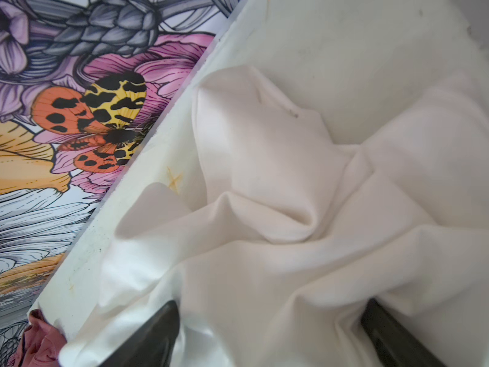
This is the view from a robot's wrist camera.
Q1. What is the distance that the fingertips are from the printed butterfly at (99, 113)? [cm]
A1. 21.5 centimetres

